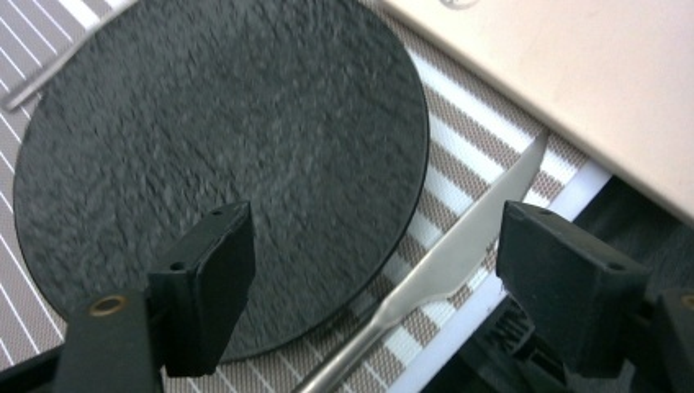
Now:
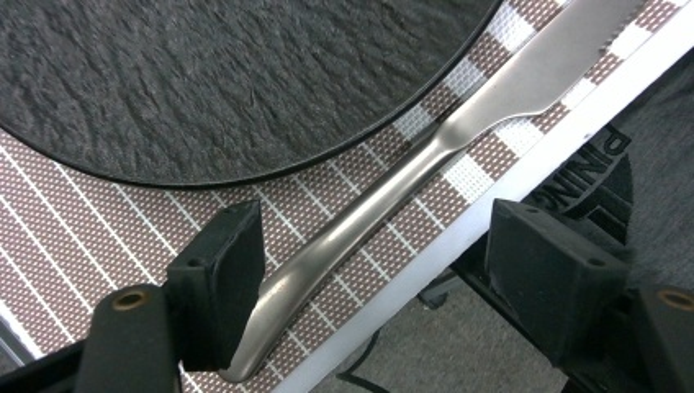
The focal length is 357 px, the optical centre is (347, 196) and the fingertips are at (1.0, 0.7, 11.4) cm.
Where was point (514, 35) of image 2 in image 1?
[428, 236]
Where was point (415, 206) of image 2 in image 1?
[365, 369]
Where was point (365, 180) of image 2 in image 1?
[329, 351]
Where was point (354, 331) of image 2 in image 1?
out of view
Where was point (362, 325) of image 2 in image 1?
out of view
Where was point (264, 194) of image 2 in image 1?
[255, 367]
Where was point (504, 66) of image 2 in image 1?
[423, 259]
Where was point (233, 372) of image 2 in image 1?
out of view
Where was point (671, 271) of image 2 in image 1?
out of view
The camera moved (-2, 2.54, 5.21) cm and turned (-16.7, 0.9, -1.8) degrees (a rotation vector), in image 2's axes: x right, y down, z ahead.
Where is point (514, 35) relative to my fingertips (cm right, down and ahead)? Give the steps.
Same point in image 1: (428, 236)
Lens distortion: small
Without the rotation = (428, 236) rotated by (16.7, -0.9, 1.8) degrees = (423, 134)
Disparity in y = 134 - 35 = 99 px
Pixels from centre = 134 - 196 = -62 px
Depth = (focal length * move down - pixels from centre * move ahead) / disparity = (357 * 2.54 - (-62) * 5.21) / 99 = (906.78 - (-323.02)) / 99 = 1229.8 / 99 = 12.4 cm
Right of the camera = (x - centre x) * depth / focal length = (514 - 347) * 12.4 / 357 = 5.8 cm
Down from the camera = (y - centre y) * depth / focal length = (35 - 196) * 12.4 / 357 = -5.6 cm
Offset = (right, down, depth) - fingertips = (5.8, -5.6, 12.4) - (1.0, 0.7, 11.4) = (4.8, -6.3, 1.0) cm
If I closed now, would that point be between the fingertips? no
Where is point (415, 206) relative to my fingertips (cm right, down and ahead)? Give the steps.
Same point in image 1: (365, 369)
Lens distortion: small
Without the rotation = (365, 369) rotated by (16.7, -0.9, 1.8) degrees = (355, 254)
Disparity in x = 355 - 415 = -60 px
Pixels from centre = 355 - 347 = 8 px
Depth = (focal length * move right - pixels from centre * move ahead) / disparity = (357 * (-2) - 8 * 5.21) / (-60) = (-714 - 41.68) / (-60) = -755.68 / (-60) = 12.6 cm
Right of the camera = (x - centre x) * depth / focal length = (415 - 347) * 12.6 / 357 = 2.4 cm
Down from the camera = (y - centre y) * depth / focal length = (206 - 196) * 12.6 / 357 = 0.4 cm
Offset = (right, down, depth) - fingertips = (2.4, 0.4, 12.6) - (1.0, 0.7, 11.4) = (1.4, -0.3, 1.2) cm
If I closed now, would that point be between the fingertips? maybe
